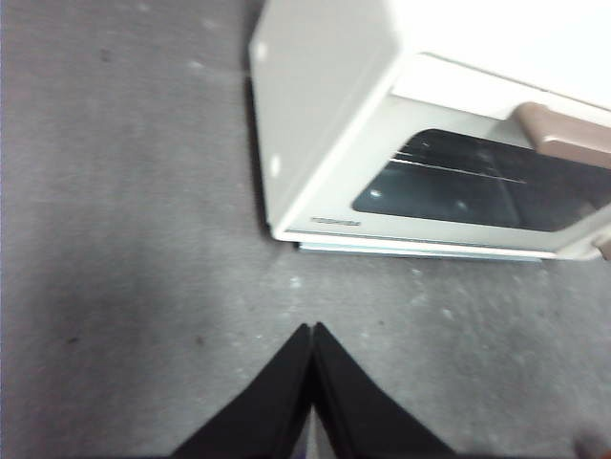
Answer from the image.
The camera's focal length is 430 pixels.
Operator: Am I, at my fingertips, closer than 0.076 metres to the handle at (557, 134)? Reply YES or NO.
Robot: NO.
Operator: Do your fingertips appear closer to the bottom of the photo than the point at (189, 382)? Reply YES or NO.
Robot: NO.
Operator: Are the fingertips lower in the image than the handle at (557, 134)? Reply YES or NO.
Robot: YES.
